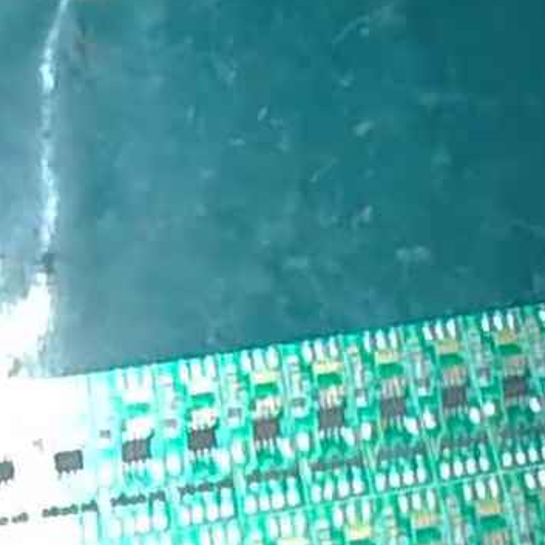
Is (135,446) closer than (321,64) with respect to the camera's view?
Yes

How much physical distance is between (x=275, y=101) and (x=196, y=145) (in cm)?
2.1

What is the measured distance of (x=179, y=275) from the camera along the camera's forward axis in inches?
9.80

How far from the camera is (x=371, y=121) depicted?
26.5 cm

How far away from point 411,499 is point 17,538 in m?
0.07

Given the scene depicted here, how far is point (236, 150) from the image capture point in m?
0.26

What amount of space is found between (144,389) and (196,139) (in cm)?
6.0

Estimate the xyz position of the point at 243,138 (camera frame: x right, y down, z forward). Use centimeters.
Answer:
(-0.6, -2.9, 26.4)

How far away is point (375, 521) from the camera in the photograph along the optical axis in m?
0.22

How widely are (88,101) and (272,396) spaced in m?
0.08

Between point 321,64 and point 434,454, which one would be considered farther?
point 321,64

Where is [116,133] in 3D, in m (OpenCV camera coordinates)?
(-0.033, -0.030, 0.264)

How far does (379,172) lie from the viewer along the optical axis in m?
0.26

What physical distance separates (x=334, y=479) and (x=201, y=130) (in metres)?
0.08

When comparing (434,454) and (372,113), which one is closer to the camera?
(434,454)

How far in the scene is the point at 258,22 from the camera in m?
0.28

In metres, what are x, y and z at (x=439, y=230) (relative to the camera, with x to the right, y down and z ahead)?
(0.035, -0.009, 0.252)

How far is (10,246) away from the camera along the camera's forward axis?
25.1cm

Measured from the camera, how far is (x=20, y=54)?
0.27 meters

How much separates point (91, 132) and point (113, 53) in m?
0.02

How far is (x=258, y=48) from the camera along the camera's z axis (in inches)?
10.82
